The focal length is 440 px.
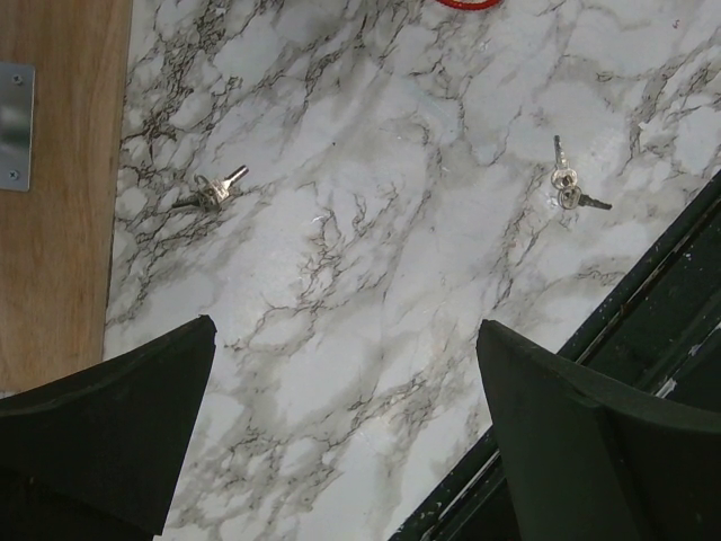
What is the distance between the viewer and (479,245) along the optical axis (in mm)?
370

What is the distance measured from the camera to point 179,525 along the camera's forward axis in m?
0.394

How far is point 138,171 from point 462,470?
0.381 meters

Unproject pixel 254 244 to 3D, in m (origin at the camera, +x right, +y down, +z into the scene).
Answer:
(-0.093, -0.027, 0.373)

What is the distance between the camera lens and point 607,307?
1.224 feet

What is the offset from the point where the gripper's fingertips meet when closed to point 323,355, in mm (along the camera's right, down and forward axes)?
(-28, 50, 230)

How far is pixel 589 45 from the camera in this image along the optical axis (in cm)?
35.5

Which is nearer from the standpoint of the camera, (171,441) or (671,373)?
(171,441)

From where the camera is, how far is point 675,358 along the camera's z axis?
0.373 metres

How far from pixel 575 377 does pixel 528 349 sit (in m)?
0.019

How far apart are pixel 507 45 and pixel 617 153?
0.127 m

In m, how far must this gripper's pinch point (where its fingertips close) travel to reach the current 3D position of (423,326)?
0.235

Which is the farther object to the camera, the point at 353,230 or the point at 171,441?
the point at 353,230

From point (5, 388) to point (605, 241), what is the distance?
1.724 ft

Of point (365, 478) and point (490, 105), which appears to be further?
point (365, 478)

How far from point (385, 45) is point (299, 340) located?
0.255 m

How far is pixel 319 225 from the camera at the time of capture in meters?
0.371

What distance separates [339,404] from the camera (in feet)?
1.254

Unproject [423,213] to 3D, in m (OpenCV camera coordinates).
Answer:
(0.050, -0.052, 0.368)

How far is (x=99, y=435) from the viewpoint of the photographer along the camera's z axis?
0.284ft

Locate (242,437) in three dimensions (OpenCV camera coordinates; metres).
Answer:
(-0.106, 0.142, 0.386)

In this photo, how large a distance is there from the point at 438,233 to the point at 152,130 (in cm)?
25.5

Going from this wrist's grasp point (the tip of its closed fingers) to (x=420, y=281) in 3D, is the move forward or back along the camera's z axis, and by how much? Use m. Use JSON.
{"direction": "forward", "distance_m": 0.224}

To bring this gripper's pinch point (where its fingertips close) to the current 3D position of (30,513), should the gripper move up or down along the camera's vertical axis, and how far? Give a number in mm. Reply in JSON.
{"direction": "down", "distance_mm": 19}

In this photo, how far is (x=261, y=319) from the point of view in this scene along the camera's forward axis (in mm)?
378
